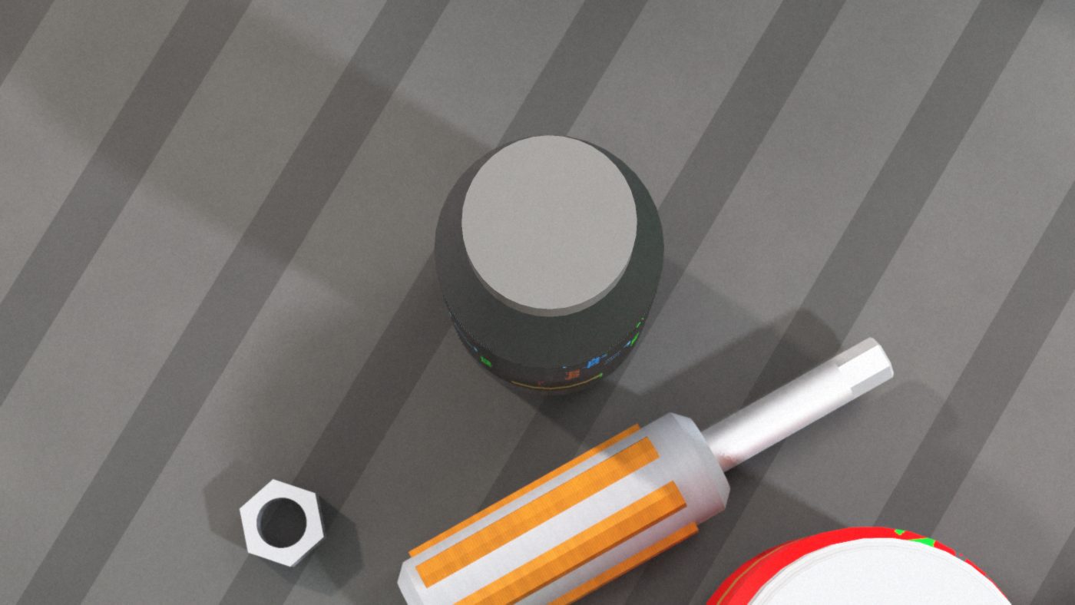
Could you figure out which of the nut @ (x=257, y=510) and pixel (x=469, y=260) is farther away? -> From the camera's viewpoint, the farther of the nut @ (x=257, y=510) and pixel (x=469, y=260) is the nut @ (x=257, y=510).
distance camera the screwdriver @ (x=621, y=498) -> Relative to the camera, the screwdriver @ (x=621, y=498) sits at a depth of 22.0 inches.
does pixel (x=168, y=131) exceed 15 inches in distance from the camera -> yep
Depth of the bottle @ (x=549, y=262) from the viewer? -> From the viewpoint of this photo, the bottle @ (x=549, y=262) is 18.5 inches away.
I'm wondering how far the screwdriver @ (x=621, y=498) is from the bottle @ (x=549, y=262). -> distance from the bottle @ (x=549, y=262) to the screwdriver @ (x=621, y=498) is roughly 4.0 inches
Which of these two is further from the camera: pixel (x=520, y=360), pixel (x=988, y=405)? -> Of pixel (x=520, y=360) and pixel (x=988, y=405), the one farther from the camera is pixel (x=988, y=405).
